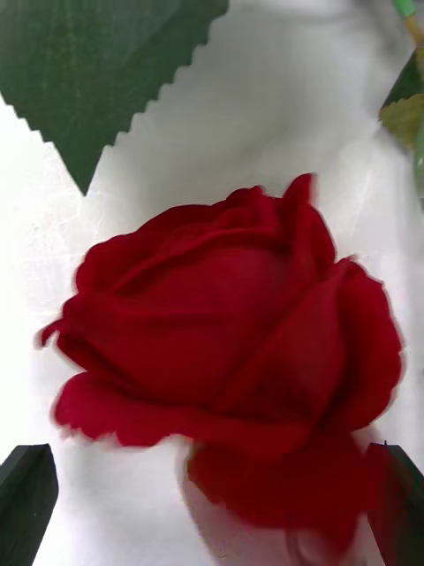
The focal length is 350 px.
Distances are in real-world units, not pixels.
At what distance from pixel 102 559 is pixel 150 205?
0.128 meters

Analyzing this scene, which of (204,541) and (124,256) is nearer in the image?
(124,256)

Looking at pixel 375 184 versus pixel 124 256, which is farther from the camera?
pixel 375 184

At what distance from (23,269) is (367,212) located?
0.417 ft

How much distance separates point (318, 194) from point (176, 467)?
0.113 meters

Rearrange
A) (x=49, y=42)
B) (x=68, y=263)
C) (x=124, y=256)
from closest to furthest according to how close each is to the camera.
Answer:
(x=49, y=42) → (x=124, y=256) → (x=68, y=263)

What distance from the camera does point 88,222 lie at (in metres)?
0.124

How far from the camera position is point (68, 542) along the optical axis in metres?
0.122

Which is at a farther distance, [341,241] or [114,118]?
[341,241]

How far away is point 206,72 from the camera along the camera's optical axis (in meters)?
0.127

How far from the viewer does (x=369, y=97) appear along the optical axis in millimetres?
130

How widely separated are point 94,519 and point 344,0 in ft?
0.699

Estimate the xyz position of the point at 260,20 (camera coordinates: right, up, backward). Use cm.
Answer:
(1.9, 9.8, -12.8)

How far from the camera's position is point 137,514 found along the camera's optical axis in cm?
12.4

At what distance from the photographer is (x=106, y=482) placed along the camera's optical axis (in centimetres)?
12.3

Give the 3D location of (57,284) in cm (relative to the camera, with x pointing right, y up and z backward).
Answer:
(-5.4, 0.0, -12.3)

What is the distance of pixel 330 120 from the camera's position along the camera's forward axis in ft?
0.423

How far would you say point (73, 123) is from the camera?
0.072 m

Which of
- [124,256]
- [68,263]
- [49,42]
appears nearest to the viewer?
[49,42]

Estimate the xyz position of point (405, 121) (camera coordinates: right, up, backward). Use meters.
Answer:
(0.067, 0.055, -0.117)

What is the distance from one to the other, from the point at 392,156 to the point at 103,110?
11.0 cm

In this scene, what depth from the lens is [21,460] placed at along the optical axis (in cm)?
8.9
